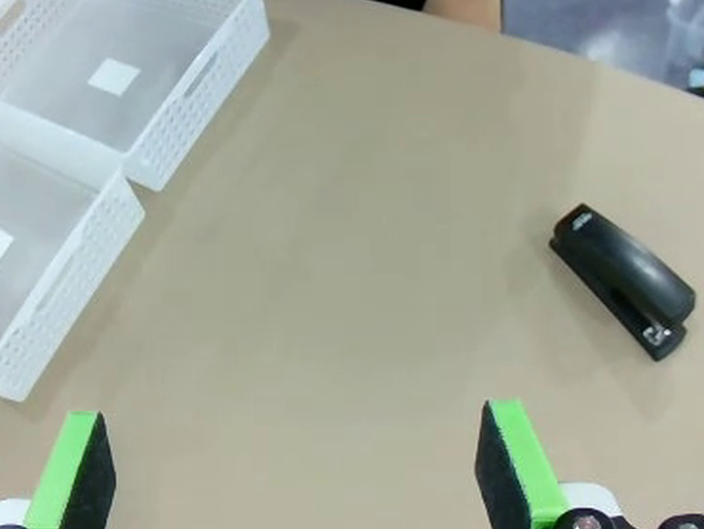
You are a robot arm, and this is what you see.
Operator: Say the depth of the point at <373, 375>. I need it in centimeters. Round it. Spell it out.
Robot: forty-nine centimetres
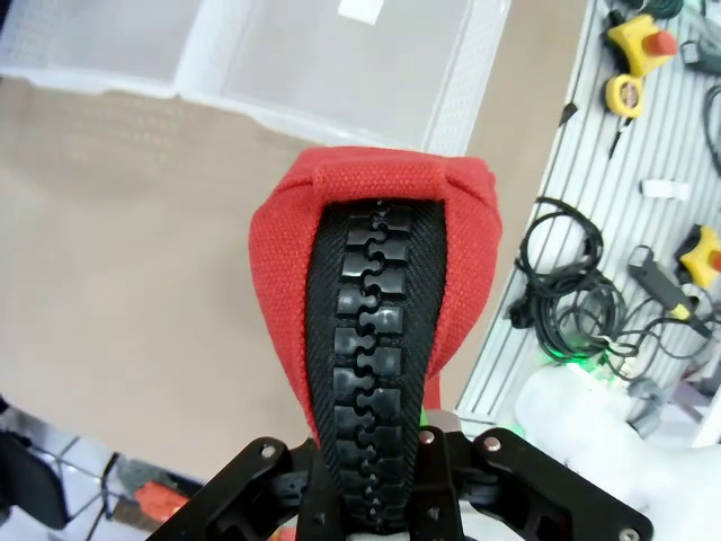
Operator: Say the depth of the red pouch at <338, 259>. I need it in centimeters. Round it. Spell it out.
Robot: eight centimetres
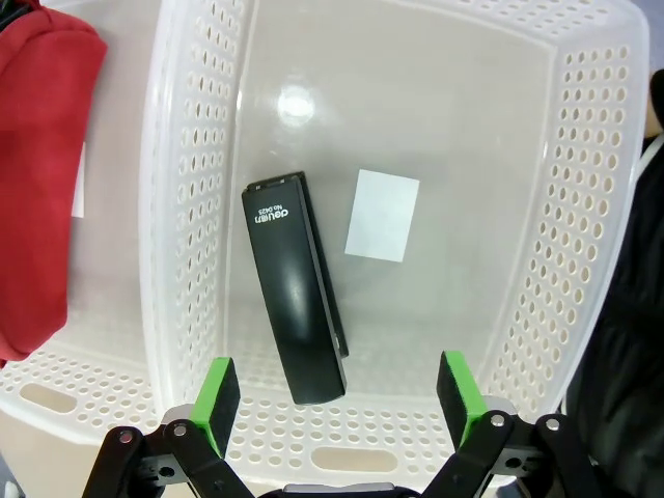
Operator: Say the depth of the small black stapler at <296, 285>. I need it in centimeters. Round it. Spell it out.
Robot: eighteen centimetres
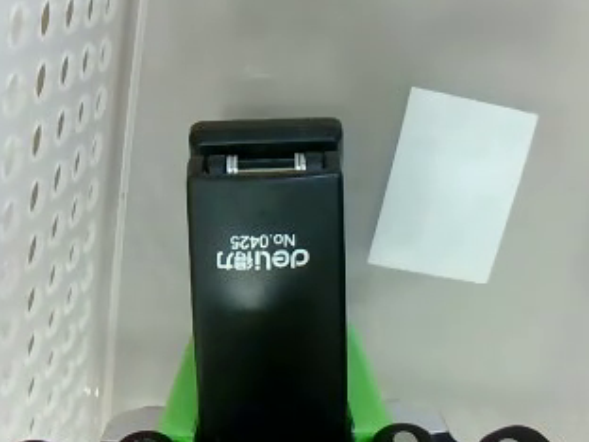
Operator: Say the depth of the single white label at <455, 182>. I need it in centimeters. Round it. Spell it out.
Robot: eighteen centimetres
